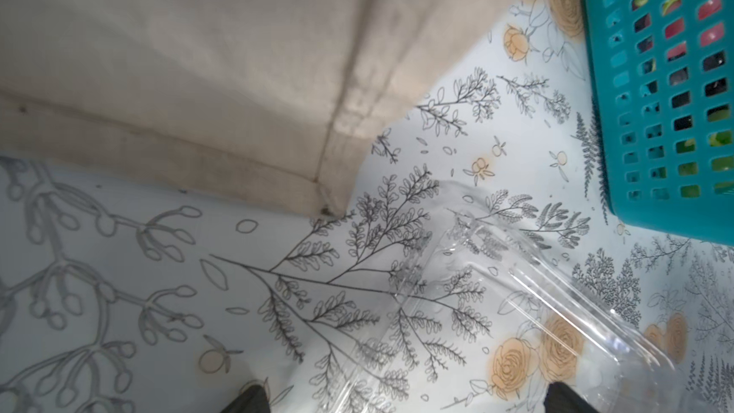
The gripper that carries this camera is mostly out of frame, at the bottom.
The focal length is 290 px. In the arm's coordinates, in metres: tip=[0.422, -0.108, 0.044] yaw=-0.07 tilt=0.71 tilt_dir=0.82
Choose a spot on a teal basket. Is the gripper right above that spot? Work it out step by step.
Teal basket: pixel (697, 47)
Spot straight below the gripper: (374, 369)
Gap right in the image: about 0.132 m
Gap up in the image: about 0.132 m
Image right, in the arm's axes = (cos(yaw), sin(yaw)) = (cos(-0.07), sin(-0.07)) = (0.998, -0.070)
Image up, in the arm's axes = (-sin(yaw), cos(yaw)) = (0.070, 0.998)
Move = gap right * image right + gap up * image up = 0.132 * (0.998, -0.070) + 0.132 * (0.070, 0.998) = (0.141, 0.122) m
Target = tip + move = (0.422, -0.108) + (0.141, 0.122) = (0.563, 0.014) m
Distance to move = sqrt(0.141^2 + 0.122^2) = 0.186 m
Lined up (within 0.02 m)? 0.186 >= 0.02, so no
